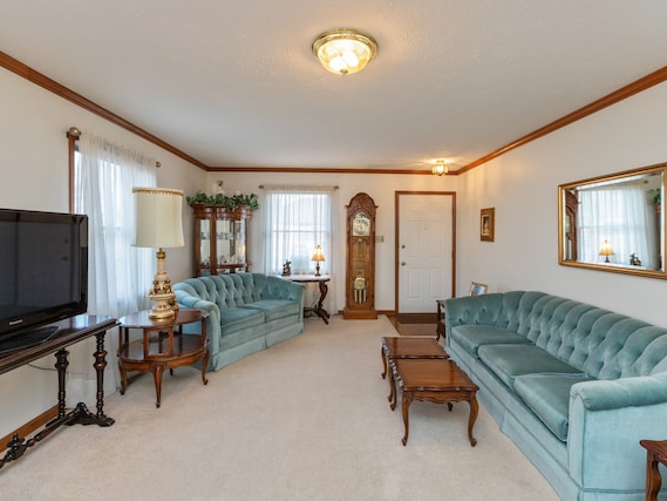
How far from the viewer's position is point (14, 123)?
2.32 metres

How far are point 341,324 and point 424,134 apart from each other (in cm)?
302

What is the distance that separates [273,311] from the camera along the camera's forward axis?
4.33 meters

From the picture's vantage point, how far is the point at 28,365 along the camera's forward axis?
2.40m

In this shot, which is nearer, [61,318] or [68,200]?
[61,318]

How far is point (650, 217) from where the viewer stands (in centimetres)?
235

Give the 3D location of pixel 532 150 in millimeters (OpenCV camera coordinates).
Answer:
(2196, -1095, 3698)

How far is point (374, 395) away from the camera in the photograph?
2.95 metres

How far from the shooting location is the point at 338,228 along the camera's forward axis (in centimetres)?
574

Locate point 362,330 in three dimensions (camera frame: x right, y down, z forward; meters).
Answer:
(0.43, 1.17, 4.98)

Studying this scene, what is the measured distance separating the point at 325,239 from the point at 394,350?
3.06m

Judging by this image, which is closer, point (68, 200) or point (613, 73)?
point (613, 73)

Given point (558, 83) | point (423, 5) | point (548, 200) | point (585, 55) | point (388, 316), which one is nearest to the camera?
point (423, 5)

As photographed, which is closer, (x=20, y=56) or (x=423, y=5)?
(x=423, y=5)

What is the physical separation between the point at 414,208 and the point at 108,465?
504 cm

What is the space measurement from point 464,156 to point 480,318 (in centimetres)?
239

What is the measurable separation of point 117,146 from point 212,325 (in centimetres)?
194

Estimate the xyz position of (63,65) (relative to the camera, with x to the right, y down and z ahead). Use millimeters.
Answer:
(-1821, -1252, 2336)

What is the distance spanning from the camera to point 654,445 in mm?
1399

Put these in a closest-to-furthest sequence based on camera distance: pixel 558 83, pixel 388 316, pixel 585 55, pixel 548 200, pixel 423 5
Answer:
pixel 423 5, pixel 585 55, pixel 558 83, pixel 548 200, pixel 388 316

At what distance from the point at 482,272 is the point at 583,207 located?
2.12 meters

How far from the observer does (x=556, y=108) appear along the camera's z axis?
294 cm

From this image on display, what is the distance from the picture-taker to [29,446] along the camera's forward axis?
6.85 ft
